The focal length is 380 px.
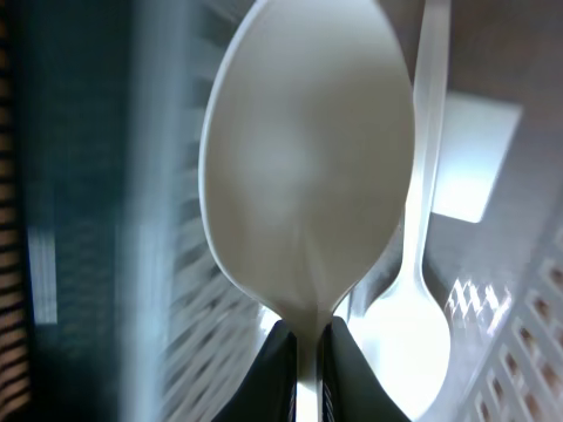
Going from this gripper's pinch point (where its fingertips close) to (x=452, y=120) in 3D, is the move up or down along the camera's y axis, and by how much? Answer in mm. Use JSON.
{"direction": "up", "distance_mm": 68}

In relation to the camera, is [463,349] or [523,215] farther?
[463,349]

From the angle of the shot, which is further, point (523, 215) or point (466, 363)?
point (466, 363)

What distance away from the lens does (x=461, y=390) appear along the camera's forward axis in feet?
0.552

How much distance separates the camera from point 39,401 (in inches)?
9.09

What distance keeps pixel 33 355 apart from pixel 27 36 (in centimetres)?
16.8

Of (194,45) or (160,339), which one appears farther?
(160,339)

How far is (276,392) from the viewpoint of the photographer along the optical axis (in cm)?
6.6

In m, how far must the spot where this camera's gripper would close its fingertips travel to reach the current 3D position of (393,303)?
0.075

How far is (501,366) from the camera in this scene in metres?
0.147

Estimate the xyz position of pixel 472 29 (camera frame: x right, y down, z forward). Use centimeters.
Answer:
(6.5, -6.2, 12.5)

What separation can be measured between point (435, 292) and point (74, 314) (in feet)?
0.611

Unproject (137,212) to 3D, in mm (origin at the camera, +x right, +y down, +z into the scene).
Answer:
(-67, 1, 183)

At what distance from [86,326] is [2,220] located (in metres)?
0.071

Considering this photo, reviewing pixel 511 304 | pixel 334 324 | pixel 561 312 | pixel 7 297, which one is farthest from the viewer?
pixel 7 297

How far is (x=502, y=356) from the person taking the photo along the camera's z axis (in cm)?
14.9

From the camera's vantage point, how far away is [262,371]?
6.6cm

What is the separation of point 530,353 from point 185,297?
148mm

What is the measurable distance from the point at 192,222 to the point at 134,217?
0.031 m

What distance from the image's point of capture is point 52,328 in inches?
8.49

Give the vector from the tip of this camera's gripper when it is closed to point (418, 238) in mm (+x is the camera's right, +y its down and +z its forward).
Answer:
(49, -24, 52)

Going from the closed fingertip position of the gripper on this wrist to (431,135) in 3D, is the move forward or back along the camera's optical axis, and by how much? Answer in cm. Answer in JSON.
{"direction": "forward", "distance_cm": 4.0}

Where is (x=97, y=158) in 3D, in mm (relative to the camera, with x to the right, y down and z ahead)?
(-83, -24, 176)

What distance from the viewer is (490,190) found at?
0.456ft

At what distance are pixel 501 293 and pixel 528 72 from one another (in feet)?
0.280

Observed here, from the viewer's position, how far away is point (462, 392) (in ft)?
0.552

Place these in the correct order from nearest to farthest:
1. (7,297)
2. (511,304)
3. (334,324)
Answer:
(334,324)
(511,304)
(7,297)
